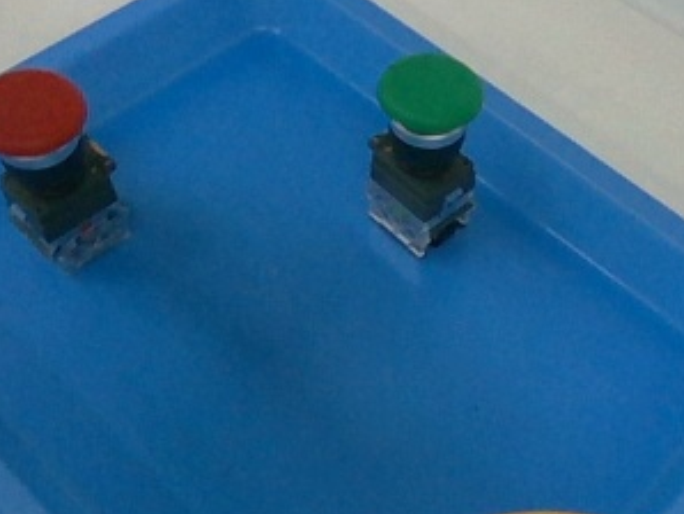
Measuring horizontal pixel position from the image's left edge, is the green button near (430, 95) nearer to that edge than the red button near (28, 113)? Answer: no
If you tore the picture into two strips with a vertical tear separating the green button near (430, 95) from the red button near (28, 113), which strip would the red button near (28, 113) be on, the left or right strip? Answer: left
